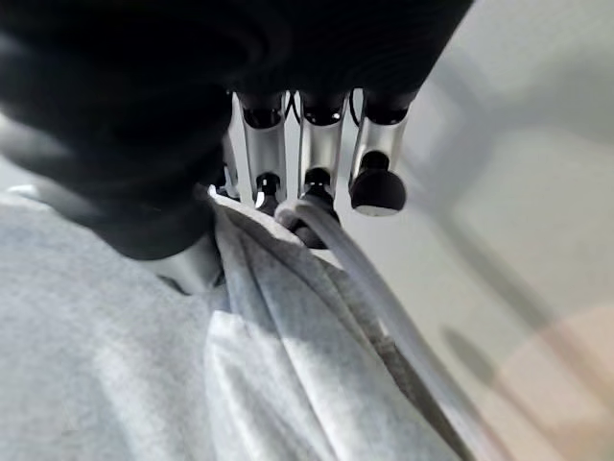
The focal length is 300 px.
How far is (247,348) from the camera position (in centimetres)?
8.5

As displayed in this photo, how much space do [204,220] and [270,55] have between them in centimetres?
4.3

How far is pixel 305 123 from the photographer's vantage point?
0.135 metres

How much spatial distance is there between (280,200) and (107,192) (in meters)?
0.099

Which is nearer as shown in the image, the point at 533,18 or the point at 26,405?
the point at 26,405

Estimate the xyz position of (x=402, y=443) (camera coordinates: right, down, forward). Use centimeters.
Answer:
(2.4, 4.4, 6.7)

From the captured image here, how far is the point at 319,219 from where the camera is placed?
0.095 m

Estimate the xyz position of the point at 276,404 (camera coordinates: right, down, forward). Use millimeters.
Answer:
(-4, 41, 78)

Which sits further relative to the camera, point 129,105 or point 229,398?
point 229,398

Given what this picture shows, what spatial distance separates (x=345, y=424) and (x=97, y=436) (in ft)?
0.254

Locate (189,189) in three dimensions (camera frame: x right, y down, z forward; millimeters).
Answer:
(-24, -13, 71)

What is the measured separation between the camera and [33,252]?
12.0cm

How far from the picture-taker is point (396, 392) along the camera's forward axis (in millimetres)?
73

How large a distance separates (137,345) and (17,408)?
0.038 m

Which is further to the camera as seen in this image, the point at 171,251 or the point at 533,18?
the point at 533,18

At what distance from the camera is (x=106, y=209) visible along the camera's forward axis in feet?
0.218

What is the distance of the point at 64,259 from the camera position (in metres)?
0.119

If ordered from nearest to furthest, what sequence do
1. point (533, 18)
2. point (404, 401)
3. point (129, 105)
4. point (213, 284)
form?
point (129, 105) → point (404, 401) → point (213, 284) → point (533, 18)

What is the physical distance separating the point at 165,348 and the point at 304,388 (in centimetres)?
5.3

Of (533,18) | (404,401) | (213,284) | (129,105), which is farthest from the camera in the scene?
(533,18)

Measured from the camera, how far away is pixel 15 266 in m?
0.117

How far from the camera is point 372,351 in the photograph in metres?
0.077
